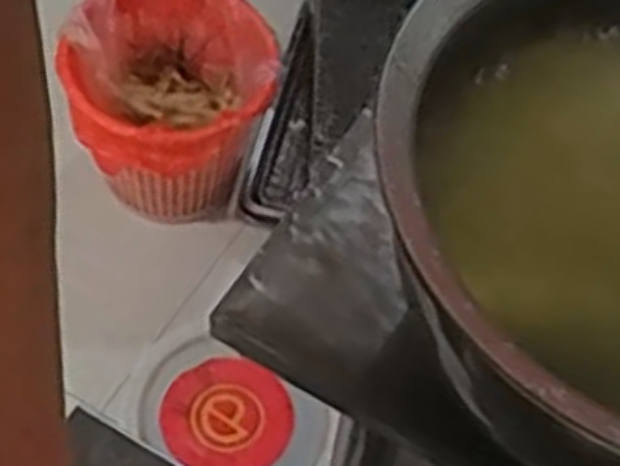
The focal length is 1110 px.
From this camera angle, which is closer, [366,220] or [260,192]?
[366,220]

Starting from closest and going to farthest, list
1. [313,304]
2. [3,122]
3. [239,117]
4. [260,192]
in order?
1. [3,122]
2. [313,304]
3. [239,117]
4. [260,192]

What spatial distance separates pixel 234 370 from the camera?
3.812 ft

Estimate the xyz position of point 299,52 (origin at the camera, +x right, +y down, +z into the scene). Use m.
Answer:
(-0.015, -0.263, 1.644)

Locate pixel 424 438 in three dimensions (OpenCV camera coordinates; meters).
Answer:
(0.059, 0.106, 0.568)

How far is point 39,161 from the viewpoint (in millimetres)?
350

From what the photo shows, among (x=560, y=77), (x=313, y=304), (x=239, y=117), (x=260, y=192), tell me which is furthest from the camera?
(x=260, y=192)

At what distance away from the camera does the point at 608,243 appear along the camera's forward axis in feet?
1.62

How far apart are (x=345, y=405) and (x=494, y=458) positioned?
0.09 metres

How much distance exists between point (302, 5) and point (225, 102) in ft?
1.00

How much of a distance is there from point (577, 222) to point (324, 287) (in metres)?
0.15

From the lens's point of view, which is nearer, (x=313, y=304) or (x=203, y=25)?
(x=313, y=304)

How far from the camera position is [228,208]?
1499mm

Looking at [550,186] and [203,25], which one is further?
[203,25]

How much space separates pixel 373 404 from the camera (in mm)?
577

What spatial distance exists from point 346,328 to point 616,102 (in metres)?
0.17

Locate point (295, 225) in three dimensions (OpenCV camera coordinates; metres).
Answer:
(-0.008, -0.004, 0.613)

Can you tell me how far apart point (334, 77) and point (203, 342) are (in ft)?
1.85

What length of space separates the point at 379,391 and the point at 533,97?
0.17 metres

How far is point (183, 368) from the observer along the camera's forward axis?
3.873ft

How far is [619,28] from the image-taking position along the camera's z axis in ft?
1.79

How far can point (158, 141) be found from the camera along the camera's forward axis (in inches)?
52.06

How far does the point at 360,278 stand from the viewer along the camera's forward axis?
595 mm
